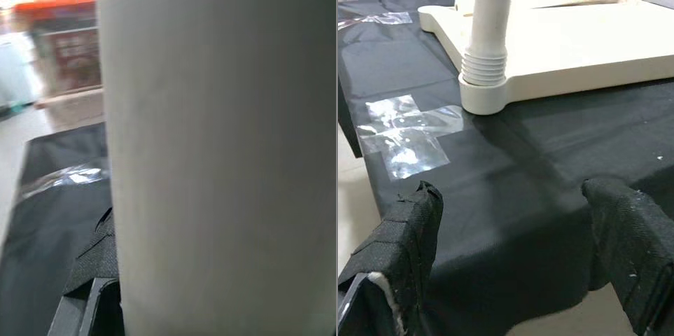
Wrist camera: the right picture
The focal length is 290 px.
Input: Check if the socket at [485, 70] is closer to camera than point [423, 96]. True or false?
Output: true
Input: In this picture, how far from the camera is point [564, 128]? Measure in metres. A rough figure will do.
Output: Relative to the camera, point [564, 128] sits at a depth of 0.31 metres.
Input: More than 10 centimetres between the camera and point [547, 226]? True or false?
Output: true
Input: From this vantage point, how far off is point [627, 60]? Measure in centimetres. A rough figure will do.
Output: From the viewpoint of this photo, point [627, 60] is 36 centimetres away.
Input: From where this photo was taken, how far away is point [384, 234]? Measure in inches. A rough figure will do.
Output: Point [384, 234] is at a depth of 3 inches.
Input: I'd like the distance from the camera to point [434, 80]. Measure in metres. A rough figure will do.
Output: Point [434, 80] has a depth from the camera of 0.39 metres.
